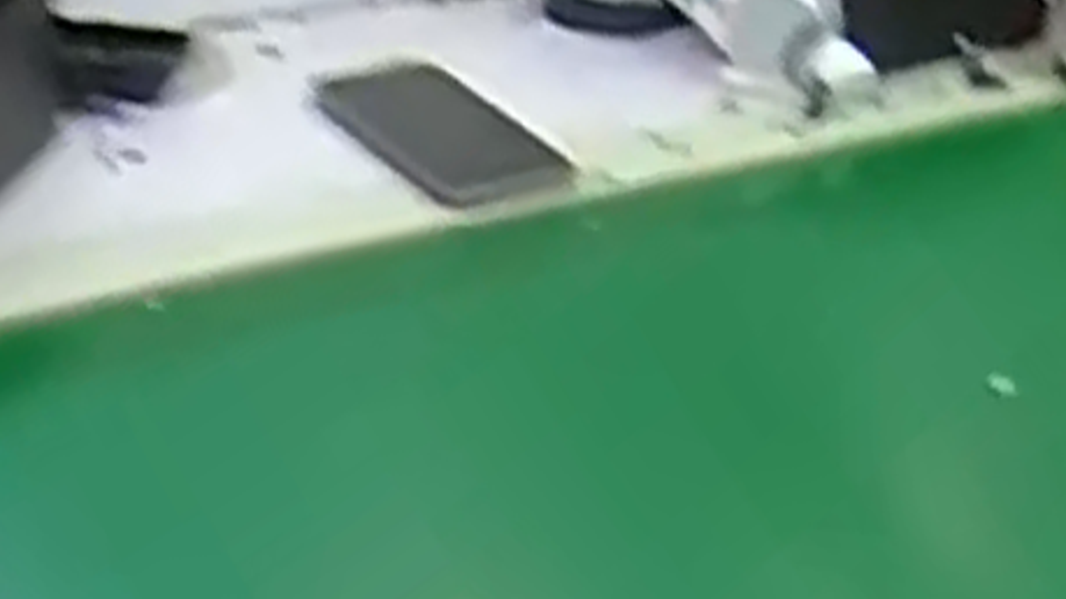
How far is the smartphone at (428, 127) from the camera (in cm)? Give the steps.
Edges: (316, 85), (573, 181)
Real span parallel to the image plane ≈ 14.2 cm
Span in the image = √((573 − 316)² + (181 − 85)²) = 274 px
Focal length ≈ 1840 px
Distance from the camera = focal length × real span ÷ span in the image = 1840 × 14.2 ÷ 274 = 95.4 cm
